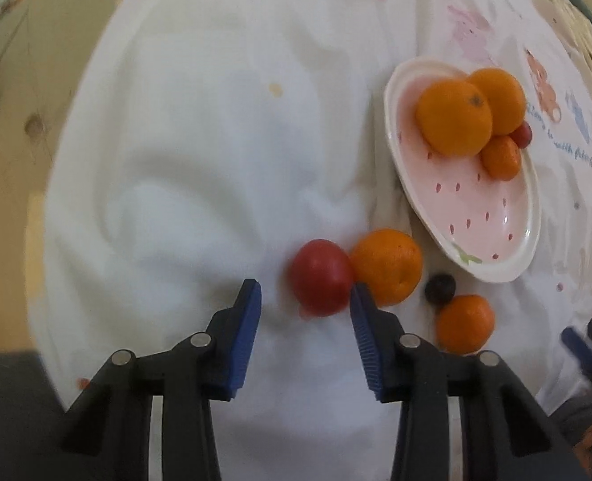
(1) How far away does the surface at (x=457, y=106) sit from the point where this was shot? Answer in cm.
Solution: ~14.7 cm
(2) Locate a red tomato and estimate the distance from the camera (cm).
Solution: (x=320, y=277), 12.9 cm
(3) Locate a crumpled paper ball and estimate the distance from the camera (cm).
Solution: There isn't a crumpled paper ball in this view.
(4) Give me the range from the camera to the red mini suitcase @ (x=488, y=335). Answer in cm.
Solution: I don't see the red mini suitcase anywhere in the frame.
(5) Work out how far the dark grape is from the camera's viewpoint. Answer in cm.
Solution: ~16.7 cm
